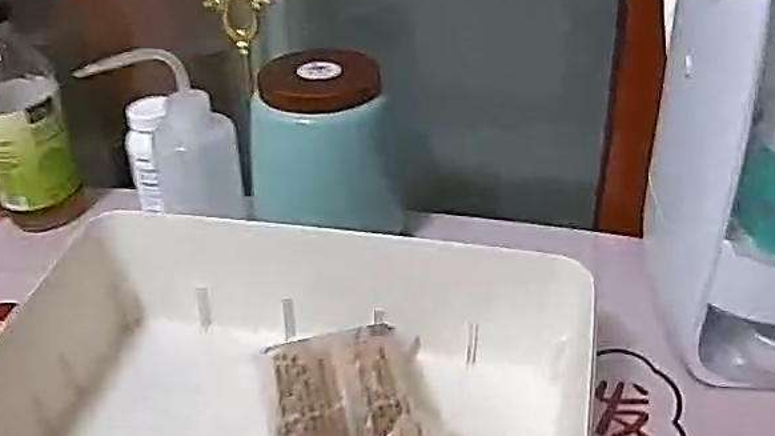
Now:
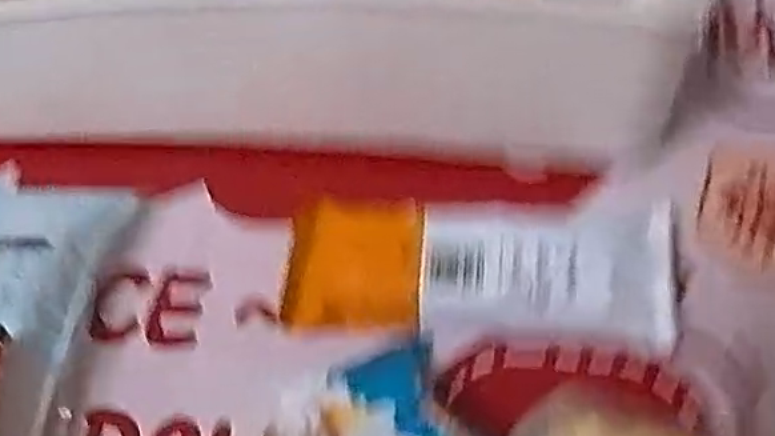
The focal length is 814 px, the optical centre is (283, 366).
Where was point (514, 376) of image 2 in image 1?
out of view
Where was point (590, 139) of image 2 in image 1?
out of view
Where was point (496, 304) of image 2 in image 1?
out of view
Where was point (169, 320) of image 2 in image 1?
out of view
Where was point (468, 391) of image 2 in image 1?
out of view
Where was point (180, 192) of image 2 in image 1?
out of view
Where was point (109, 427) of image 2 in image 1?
out of view
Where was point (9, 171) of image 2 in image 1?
out of view
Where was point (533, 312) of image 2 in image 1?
out of view
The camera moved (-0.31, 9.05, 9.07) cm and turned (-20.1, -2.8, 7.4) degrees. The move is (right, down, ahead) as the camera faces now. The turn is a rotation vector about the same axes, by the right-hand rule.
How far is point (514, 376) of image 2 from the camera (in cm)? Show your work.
In image 1: out of view, so can't triangulate
Estimated depth ≈ 25.2 cm
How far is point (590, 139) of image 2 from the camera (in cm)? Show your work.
In image 1: out of view, so can't triangulate
Estimated depth ≈ 26.0 cm
